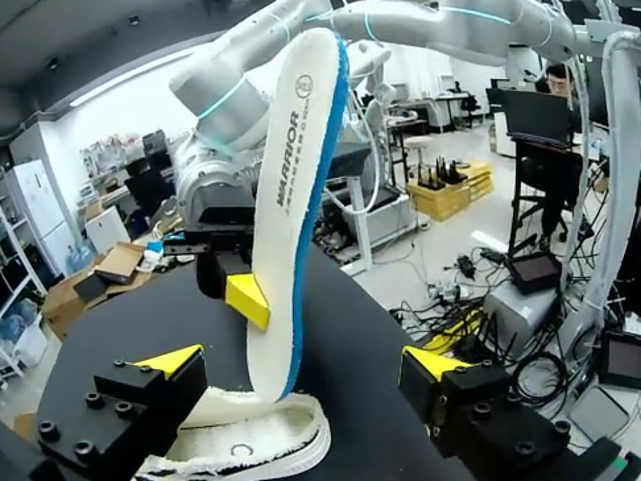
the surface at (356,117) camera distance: 1.87 m
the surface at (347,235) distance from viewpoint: 1.93 m
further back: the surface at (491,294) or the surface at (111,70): The surface at (111,70)
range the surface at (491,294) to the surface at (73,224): 4.79 m
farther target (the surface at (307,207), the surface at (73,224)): The surface at (73,224)
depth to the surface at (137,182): 2.70 m
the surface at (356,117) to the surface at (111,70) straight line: 3.90 m
